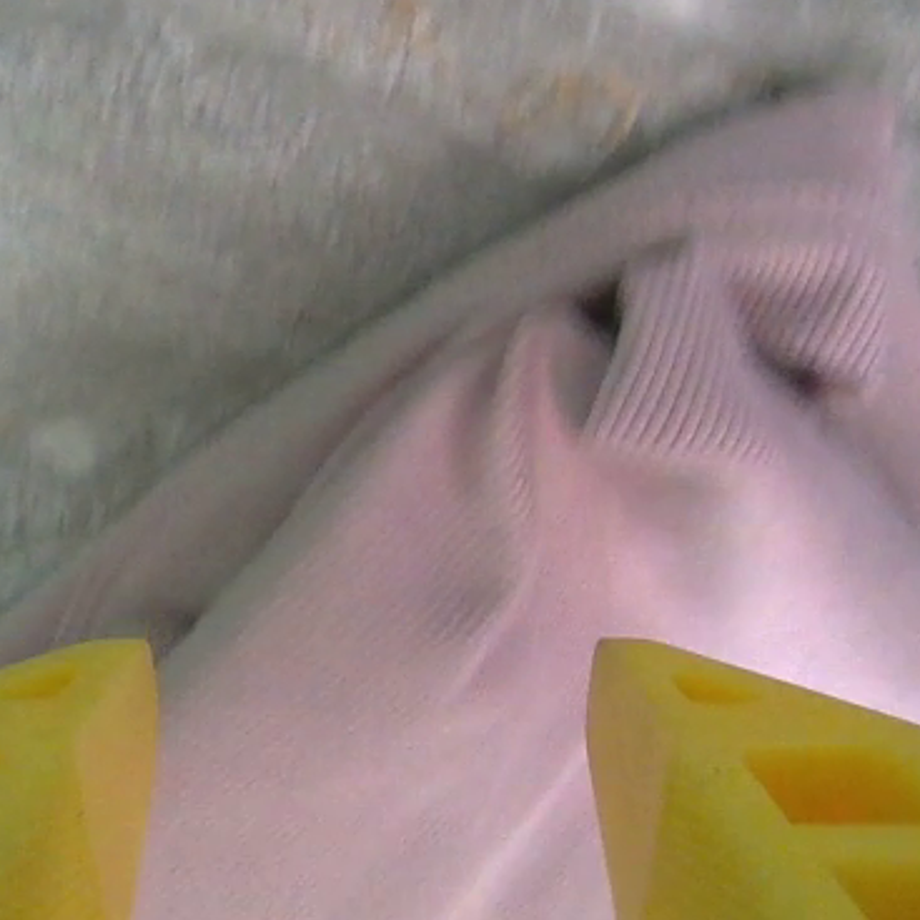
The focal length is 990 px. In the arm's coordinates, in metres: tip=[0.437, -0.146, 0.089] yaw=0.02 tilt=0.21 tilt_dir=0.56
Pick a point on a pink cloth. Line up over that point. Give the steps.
Pink cloth: pixel (377, 585)
Going straight down, the gripper lands at: (299, 418)
Error right in the picture ≈ 0.009 m
Error up in the picture ≈ -0.019 m
Picture right, in the arm's axes = (cos(yaw), sin(yaw)) = (cos(0.02), sin(0.02)) = (1.000, 0.020)
Picture up, in the arm's axes = (-sin(yaw), cos(yaw)) = (-0.020, 1.000)
Move = error right × picture right + error up × picture up = 0.009 × (1.000, 0.020) + (-0.019) × (-0.020, 1.000) = (0.009, -0.019) m
New position = tip + move = (0.437, -0.146) + (0.009, -0.019) = (0.446, -0.165) m
Length of the move = √(0.009² + (-0.019)²) = 0.021 m
Lined up to begin with (within 0.02 m)? 0.021 ≥ 0.02, so no
